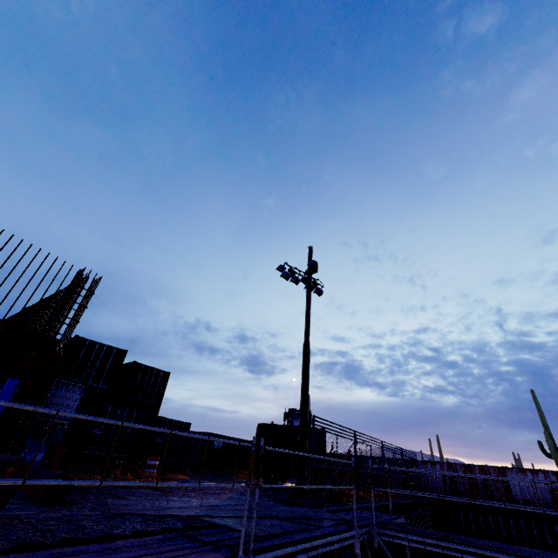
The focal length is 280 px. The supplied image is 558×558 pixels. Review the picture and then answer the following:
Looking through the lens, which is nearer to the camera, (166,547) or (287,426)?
(166,547)

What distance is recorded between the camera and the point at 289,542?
462 cm

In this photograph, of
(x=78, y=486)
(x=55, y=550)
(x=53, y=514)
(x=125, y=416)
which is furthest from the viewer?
(x=125, y=416)

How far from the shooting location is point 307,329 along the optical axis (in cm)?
1302

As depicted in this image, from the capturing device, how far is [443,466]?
2105cm

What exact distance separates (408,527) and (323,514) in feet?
6.93

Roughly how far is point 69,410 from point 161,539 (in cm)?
846

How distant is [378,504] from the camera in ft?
40.4

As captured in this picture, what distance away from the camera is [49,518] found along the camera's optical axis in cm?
441

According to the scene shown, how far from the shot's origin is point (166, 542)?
12.8ft

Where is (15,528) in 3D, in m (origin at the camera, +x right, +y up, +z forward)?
(-3.58, -3.39, 3.79)

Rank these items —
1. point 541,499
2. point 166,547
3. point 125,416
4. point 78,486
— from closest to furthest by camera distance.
point 166,547
point 78,486
point 125,416
point 541,499

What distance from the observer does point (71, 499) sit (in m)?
6.06

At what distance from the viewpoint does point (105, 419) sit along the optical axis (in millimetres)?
2768

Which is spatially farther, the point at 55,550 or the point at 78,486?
the point at 78,486

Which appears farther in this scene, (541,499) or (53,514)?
(541,499)

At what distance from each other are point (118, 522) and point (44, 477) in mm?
2250

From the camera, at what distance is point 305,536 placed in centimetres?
507

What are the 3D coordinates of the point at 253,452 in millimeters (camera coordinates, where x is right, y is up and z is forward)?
(-394, -2662, 4270)

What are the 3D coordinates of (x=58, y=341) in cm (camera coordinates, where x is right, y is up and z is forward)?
(-625, -177, 793)

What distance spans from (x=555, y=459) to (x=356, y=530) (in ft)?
104

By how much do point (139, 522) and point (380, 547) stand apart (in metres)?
10.4

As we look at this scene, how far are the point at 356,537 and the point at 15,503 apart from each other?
6829mm
